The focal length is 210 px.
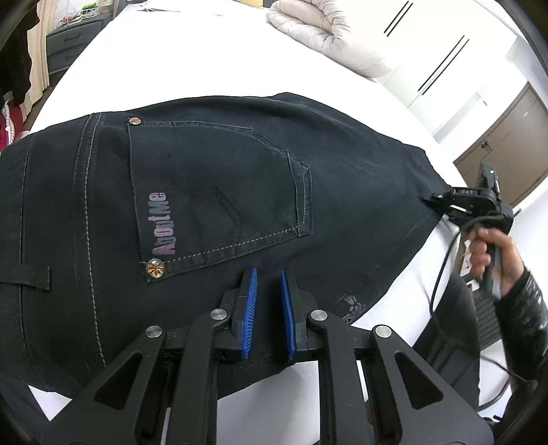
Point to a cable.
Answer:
(446,256)

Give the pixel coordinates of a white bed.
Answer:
[164,58]

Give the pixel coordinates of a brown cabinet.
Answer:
[506, 136]

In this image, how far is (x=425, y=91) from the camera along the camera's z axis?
1816 millimetres

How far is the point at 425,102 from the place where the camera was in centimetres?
190.9

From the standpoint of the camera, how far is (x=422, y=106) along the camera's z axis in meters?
1.960

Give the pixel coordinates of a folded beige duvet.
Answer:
(325,30)

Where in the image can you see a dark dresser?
(69,41)

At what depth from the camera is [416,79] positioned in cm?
179.8
